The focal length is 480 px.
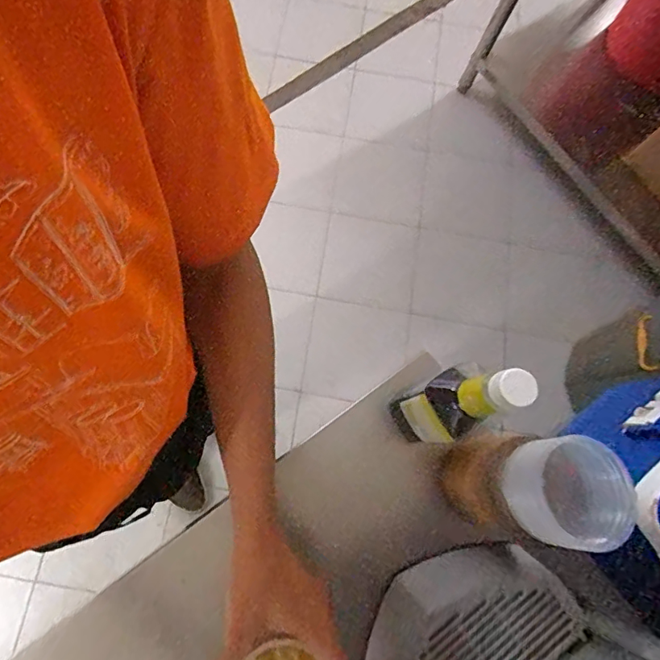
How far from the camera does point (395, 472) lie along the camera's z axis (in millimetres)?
636

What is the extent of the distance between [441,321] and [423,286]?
0.13 meters

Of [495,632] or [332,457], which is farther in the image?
[332,457]

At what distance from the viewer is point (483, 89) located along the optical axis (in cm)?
163.7

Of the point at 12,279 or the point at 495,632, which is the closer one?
the point at 12,279

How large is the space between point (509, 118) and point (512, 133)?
0.05 m

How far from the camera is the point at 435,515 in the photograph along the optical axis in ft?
1.99

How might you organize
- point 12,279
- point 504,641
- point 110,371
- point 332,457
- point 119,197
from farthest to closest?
point 332,457, point 504,641, point 110,371, point 119,197, point 12,279

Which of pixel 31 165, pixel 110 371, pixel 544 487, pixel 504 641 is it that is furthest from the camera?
pixel 504 641

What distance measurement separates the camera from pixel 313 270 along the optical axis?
5.228ft

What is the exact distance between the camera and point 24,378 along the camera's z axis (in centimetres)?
26.4

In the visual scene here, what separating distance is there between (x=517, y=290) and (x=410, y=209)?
43.9cm

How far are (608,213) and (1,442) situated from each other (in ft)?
5.16

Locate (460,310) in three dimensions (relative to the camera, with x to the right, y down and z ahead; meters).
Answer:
(0.405, -0.067, 1.555)

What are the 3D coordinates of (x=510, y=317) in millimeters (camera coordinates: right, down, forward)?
(544, -43, 1524)

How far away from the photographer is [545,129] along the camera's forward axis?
4.822 ft

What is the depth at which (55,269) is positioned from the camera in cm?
22.5

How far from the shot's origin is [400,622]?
550 millimetres

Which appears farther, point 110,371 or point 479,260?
point 479,260

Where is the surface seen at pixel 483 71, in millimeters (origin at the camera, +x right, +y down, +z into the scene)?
(512, -866, 1591)

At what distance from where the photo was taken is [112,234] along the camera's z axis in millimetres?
233

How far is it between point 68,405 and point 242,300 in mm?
166

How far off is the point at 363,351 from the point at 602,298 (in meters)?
0.69
